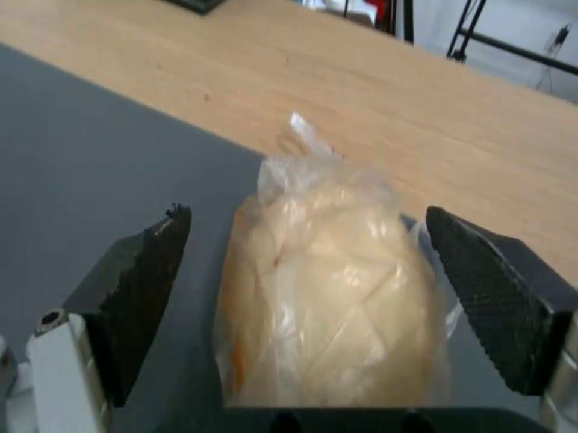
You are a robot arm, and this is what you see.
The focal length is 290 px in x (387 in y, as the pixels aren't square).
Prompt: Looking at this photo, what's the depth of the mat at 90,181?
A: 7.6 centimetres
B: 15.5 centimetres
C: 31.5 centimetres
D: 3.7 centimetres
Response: B

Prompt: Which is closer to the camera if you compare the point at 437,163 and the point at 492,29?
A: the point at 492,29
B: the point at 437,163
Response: B

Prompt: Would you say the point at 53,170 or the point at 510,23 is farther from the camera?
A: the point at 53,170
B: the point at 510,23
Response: B

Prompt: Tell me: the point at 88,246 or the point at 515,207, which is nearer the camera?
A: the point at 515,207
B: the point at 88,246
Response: B

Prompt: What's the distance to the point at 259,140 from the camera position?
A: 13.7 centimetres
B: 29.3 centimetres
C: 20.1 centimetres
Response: C

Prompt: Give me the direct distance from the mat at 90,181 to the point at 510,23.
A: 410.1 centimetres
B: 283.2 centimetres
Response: B

